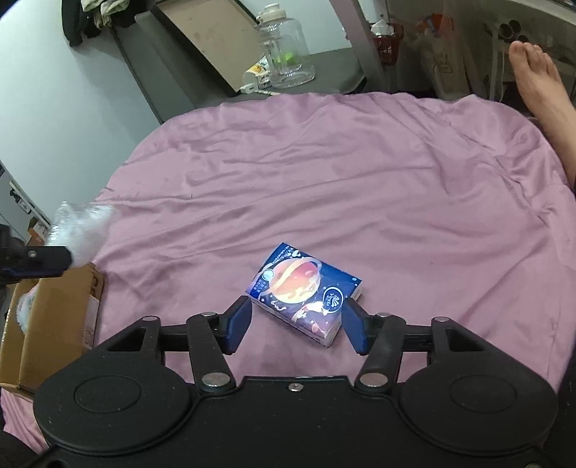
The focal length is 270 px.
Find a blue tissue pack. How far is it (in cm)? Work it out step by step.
Pixel: (302, 289)
Edges: (285, 321), (322, 261)
Span in the image = √((322 − 285)² + (321 − 261)²) = 70 px
Real span ≈ 4.3 cm
Distance = focal length × real span ÷ span in the image = 270 × 4.3 ÷ 70 = 16.6 cm
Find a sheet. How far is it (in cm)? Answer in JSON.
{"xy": [446, 205], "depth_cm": 22.1}
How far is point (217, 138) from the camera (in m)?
0.421
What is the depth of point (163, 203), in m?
0.349
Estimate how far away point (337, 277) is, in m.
0.157
